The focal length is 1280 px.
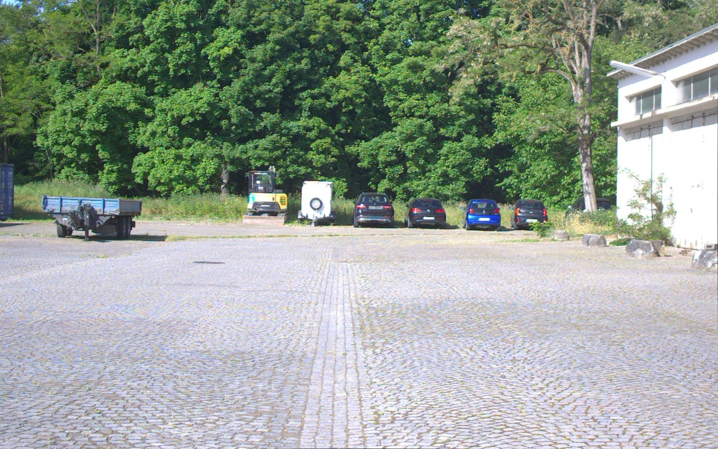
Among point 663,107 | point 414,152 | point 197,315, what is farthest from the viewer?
point 414,152

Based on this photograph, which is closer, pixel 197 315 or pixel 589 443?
pixel 589 443

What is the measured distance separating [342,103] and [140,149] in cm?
1204

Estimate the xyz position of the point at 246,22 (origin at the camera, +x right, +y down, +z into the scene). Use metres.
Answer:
(-6.20, -11.06, 72.25)

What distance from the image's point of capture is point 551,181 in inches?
2799

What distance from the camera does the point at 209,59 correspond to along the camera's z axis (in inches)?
2838

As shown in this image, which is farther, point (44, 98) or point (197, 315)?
point (44, 98)

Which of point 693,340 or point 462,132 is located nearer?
point 693,340

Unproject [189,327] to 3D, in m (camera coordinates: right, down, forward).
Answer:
(-1.89, 1.21, 14.53)

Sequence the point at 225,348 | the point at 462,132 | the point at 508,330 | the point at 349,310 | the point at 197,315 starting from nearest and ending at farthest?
the point at 225,348 < the point at 508,330 < the point at 197,315 < the point at 349,310 < the point at 462,132

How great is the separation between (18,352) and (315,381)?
3.06 meters

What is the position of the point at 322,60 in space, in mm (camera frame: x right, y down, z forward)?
(-1983, -9139, 74142)

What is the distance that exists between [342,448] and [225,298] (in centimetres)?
1044

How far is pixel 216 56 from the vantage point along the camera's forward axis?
248ft

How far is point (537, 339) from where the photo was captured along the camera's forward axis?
13.4 m

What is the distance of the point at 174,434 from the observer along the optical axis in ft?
27.1

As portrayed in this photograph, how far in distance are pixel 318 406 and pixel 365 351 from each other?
3301 millimetres

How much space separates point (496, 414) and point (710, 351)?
4.12 m

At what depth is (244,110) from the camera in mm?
70570

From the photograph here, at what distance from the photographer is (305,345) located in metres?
13.4

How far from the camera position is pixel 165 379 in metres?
10.4

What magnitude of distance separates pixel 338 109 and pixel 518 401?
6402 centimetres

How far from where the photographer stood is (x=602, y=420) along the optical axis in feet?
28.5
